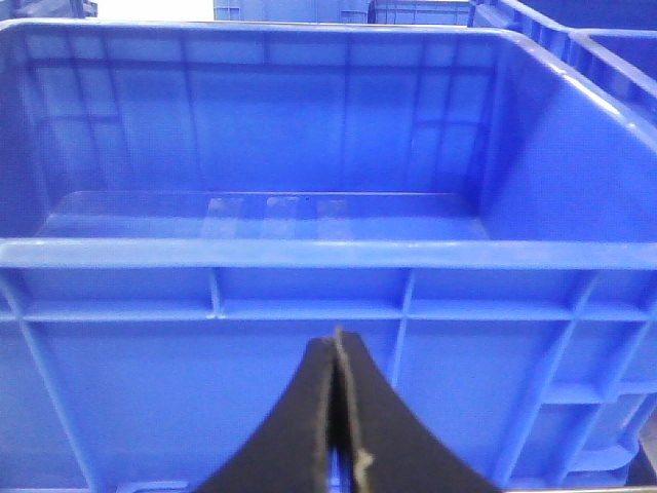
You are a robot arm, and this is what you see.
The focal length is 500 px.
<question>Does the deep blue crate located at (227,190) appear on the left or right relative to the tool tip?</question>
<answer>Left, I think.</answer>
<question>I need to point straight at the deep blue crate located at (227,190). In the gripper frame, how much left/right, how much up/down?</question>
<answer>It's 9.5 centimeters left and 5.7 centimeters down in the gripper's frame.</answer>
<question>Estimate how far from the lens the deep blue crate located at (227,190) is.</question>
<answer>47.8 centimeters.</answer>
